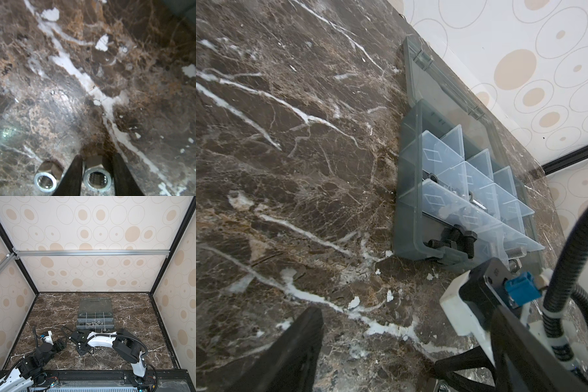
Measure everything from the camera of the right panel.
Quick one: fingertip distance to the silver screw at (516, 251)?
~30.6 centimeters

